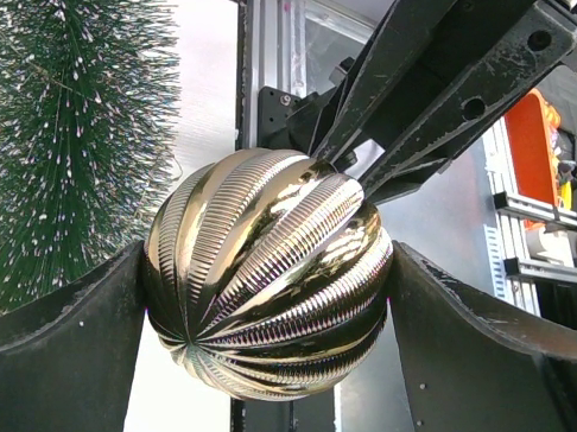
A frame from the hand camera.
farther item, the surface at x=425, y=228 vs the surface at x=17, y=177	the surface at x=425, y=228
the surface at x=61, y=78 depth estimate	18.1 centimetres
the surface at x=425, y=228 to the surface at x=426, y=249 dist	3.5 centimetres
the surface at x=426, y=249 z distance from camera	72.6 centimetres
depth of the surface at x=126, y=0	17.4 centimetres
